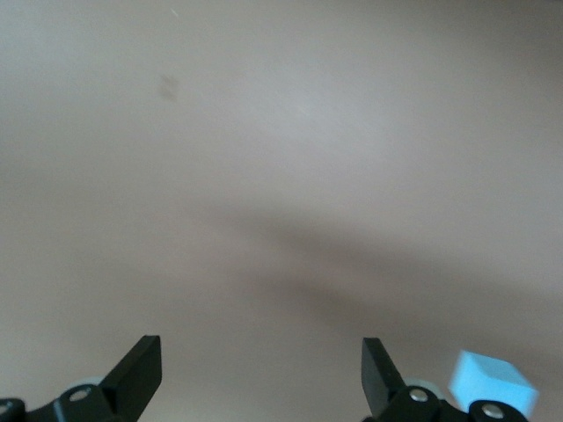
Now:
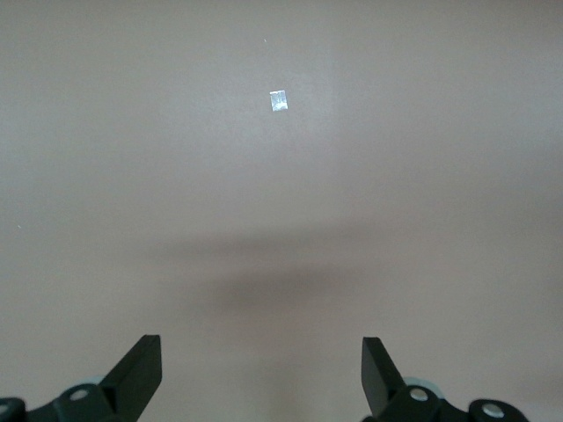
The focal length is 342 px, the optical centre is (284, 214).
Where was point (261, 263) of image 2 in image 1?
[95, 265]
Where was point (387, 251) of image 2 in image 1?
[236, 311]
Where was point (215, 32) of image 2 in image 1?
out of view
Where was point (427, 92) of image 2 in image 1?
[343, 147]
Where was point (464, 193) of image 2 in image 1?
[348, 283]
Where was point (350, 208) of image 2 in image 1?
[209, 246]
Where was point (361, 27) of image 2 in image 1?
[287, 39]
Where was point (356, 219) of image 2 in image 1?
[212, 261]
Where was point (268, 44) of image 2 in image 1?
[174, 22]
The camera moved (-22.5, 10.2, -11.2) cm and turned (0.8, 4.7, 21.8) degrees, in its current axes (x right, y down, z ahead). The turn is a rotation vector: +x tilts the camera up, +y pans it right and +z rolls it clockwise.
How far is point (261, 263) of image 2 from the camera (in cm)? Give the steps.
In image 1: (95, 265)
Lens distortion: small
With the camera's turn undone = (95, 265) rotated by (-0.8, -4.7, -21.8) degrees = (92, 348)
Shift in x = 92 − 261 = -169 px
Pixels from centre = 92 − 284 = -192 px
Depth = (focal length × move right − pixels from centre × move ahead) / shift = (342 × (-22.5) − (-192) × (-11.2)) / (-169) = (-7695 − 2150.4) / (-169) = -9845.4 / (-169) = 58.3 cm
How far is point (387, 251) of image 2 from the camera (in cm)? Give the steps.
In image 1: (236, 311)
Lens distortion: small
With the camera's turn undone = (236, 311) rotated by (-0.8, -4.7, -21.8) degrees = (249, 333)
Shift in x = 249 − 387 = -138 px
Pixels from centre = 249 − 284 = -35 px
Depth = (focal length × move right − pixels from centre × move ahead) / shift = (342 × (-22.5) − (-35) × (-11.2)) / (-138) = (-7695 − 392) / (-138) = -8087 / (-138) = 58.6 cm
